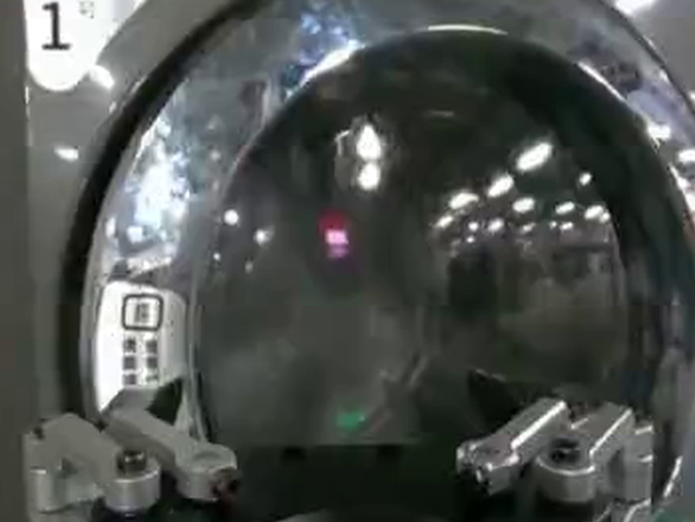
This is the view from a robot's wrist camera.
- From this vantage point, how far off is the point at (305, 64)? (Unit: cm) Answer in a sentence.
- The depth of the point at (305, 64) is 49.8 cm.
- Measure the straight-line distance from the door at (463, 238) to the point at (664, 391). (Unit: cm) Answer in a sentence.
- The point at (664, 391) lies at a distance from the door at (463, 238) of about 23.2 cm.
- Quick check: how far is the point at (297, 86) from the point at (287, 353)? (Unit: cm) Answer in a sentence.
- The Euclidean distance from the point at (297, 86) to the point at (287, 353) measures 22.1 cm.
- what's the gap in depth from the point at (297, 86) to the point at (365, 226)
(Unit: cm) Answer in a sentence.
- The point at (365, 226) sits deeper in the scene than the point at (297, 86), by 8.4 cm.
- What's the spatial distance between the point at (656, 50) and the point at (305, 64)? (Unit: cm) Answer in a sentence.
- The point at (305, 64) lies at a distance from the point at (656, 50) of about 33.2 cm.
